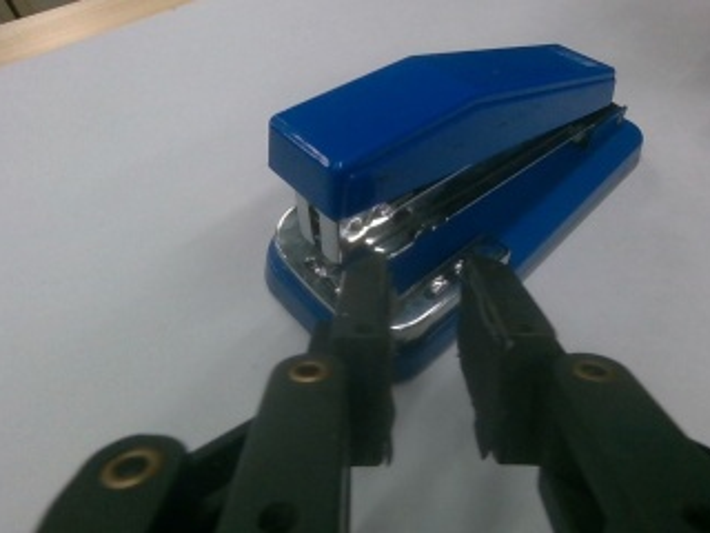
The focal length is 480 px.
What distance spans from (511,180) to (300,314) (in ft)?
0.233

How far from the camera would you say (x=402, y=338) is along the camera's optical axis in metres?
0.116

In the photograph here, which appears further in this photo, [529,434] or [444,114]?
[444,114]

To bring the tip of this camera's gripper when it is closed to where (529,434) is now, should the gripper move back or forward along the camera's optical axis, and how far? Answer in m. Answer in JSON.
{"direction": "back", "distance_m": 0.040}

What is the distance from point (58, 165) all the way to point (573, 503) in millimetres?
193

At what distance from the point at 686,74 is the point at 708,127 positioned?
1.52 inches

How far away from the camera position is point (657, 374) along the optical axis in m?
0.120

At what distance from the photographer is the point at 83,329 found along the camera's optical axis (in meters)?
0.136

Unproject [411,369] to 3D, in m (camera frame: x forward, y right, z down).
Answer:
(0.122, 0.014, 0.026)

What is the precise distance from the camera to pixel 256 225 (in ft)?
0.518

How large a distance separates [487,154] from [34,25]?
1.017 feet

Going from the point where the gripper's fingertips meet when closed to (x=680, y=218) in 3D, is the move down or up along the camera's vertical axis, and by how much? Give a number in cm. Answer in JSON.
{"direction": "up", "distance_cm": 2.3}

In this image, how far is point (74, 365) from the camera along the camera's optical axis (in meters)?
0.130

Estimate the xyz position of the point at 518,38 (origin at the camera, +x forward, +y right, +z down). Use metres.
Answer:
(0.225, 0.078, -0.109)

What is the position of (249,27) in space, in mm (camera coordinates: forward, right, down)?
(239, -52, -117)

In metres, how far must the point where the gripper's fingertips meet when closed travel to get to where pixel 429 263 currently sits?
0.015

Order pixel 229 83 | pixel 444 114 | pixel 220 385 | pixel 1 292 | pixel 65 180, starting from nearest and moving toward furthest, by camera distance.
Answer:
pixel 444 114, pixel 220 385, pixel 1 292, pixel 65 180, pixel 229 83

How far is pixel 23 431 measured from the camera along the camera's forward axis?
12.0 centimetres

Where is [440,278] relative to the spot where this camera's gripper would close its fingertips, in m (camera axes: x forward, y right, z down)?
(0.010, 0.007, -0.004)

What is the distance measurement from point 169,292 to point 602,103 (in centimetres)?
14.5

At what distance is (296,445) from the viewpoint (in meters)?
0.057

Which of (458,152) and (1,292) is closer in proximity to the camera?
(458,152)

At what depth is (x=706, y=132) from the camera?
17.9 cm

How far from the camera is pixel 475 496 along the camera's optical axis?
105mm

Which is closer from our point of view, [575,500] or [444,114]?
[575,500]

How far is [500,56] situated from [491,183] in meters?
0.034

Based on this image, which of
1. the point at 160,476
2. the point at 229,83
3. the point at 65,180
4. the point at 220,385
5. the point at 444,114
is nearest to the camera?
the point at 160,476
